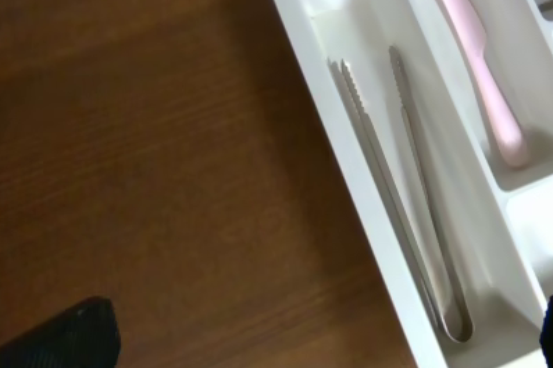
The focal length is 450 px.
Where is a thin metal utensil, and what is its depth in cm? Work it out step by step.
Location: (380, 161)
Endpoints: (329, 61), (458, 342)
Size in the image = √((458 - 329)² + (342 - 61)²) = 309 px
Physical size ≈ 23.8 cm
Distance = focal length × physical size / size in the image = 450 × 23.8 / 309 = 34.7 cm
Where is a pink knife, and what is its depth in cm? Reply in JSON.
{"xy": [460, 11], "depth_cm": 37.1}
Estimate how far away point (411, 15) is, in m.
0.330
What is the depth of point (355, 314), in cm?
33.8
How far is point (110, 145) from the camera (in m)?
0.349
